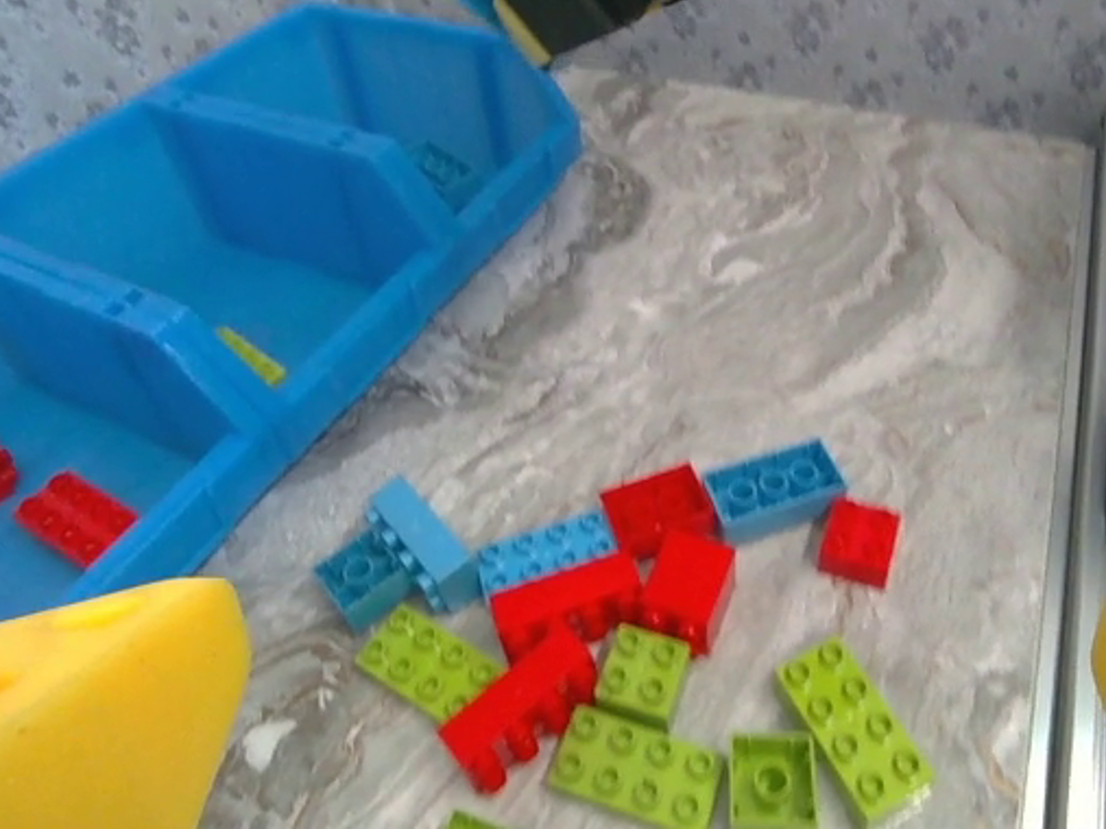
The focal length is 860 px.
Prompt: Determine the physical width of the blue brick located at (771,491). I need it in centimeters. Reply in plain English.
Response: About 3.7 centimetres across.

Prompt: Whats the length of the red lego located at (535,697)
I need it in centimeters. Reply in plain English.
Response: around 6.2 centimetres

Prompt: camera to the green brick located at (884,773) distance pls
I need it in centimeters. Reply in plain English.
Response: That's 31.7 centimetres.

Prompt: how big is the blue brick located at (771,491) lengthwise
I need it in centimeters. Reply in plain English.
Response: About 6.2 centimetres, I think.

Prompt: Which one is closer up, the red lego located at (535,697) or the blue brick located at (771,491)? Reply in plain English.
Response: The red lego, I think.

